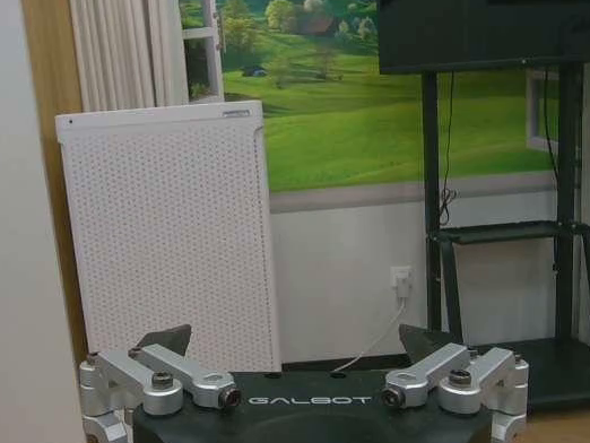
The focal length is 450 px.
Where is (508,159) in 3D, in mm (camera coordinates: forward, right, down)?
(1778, 828, -239)

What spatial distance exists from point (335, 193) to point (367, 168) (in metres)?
0.158

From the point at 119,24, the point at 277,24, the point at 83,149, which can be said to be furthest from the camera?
the point at 277,24

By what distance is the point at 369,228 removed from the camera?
178.4 centimetres

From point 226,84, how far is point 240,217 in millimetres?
683

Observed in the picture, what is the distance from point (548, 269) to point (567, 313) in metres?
0.186

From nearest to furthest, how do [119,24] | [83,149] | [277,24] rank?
1. [83,149]
2. [119,24]
3. [277,24]

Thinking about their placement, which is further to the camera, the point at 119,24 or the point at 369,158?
the point at 369,158

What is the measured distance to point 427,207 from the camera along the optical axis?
5.436ft

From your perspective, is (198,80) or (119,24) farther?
(198,80)

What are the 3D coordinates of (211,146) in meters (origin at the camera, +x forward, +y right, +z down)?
(1.185, -0.221, -0.199)

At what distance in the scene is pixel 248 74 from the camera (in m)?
1.667

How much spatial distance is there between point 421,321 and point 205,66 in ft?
4.332

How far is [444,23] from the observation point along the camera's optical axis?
1446mm

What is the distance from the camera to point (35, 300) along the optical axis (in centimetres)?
123.4

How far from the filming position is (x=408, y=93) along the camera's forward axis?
171.7 cm

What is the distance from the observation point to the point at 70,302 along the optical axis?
1.261 m

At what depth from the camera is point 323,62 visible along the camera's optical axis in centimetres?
168.1

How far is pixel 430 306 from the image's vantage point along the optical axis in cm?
171.6

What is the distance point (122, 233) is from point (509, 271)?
149.9 centimetres

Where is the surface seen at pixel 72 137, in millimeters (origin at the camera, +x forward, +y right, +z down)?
(1157, -588, -223)

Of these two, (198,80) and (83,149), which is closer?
(83,149)

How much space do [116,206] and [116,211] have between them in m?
0.015
